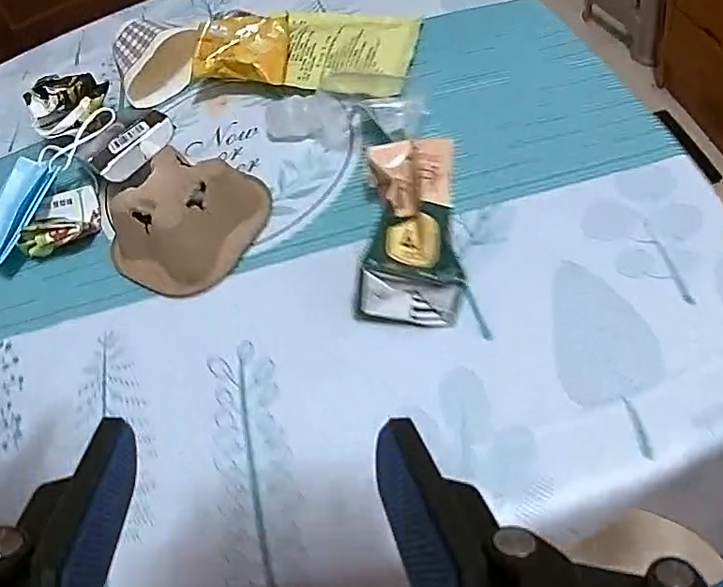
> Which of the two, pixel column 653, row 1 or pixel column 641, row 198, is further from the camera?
Pixel column 653, row 1 sits farther back.
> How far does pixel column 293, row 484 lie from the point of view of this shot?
Somewhere near 261 millimetres.
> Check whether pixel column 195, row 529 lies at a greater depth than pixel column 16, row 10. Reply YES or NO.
NO
